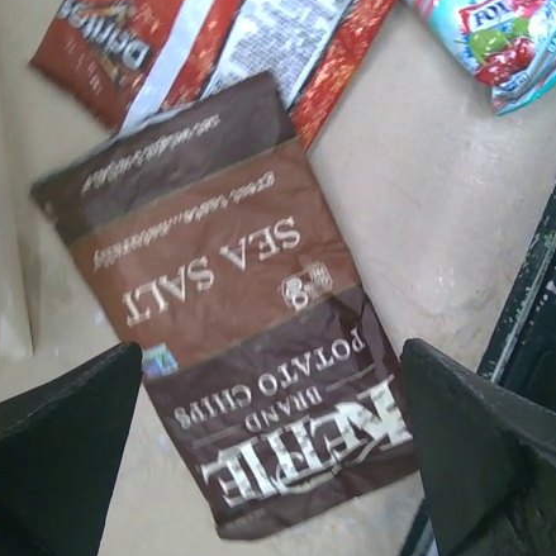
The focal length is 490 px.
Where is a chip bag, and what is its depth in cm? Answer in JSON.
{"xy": [521, 23], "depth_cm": 27.2}
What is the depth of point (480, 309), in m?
0.338
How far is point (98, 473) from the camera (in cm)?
11.5
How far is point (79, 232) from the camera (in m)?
0.301
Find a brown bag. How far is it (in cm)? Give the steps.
Pixel: (196, 226)
Endpoints: (147, 126), (321, 510)
Apparent span = √((321 − 147)² + (510 − 126)²) = 422 px
Physical span ≈ 28.1 cm
Depth = focal length × physical span ÷ apparent span = 490 × 28.1 ÷ 422 = 32.6 cm
